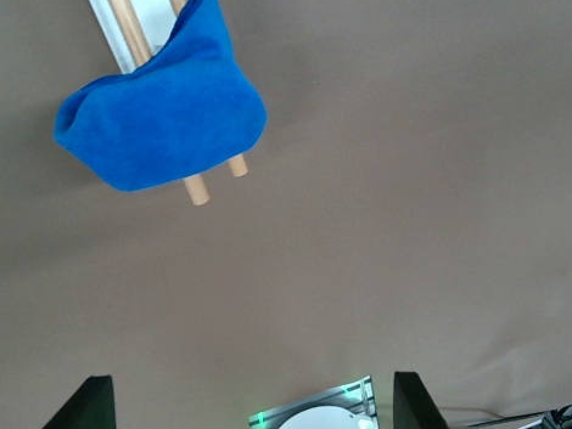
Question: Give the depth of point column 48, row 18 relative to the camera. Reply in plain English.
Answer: 434 mm from the camera.

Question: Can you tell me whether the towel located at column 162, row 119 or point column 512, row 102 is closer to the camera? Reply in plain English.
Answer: Looks like the towel located at column 162, row 119.

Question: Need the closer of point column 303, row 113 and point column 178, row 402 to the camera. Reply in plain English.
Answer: It's point column 303, row 113.

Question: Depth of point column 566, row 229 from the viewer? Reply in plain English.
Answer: I'd say 690 mm.

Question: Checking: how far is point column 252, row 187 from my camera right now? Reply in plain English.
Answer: Depth: 550 mm.

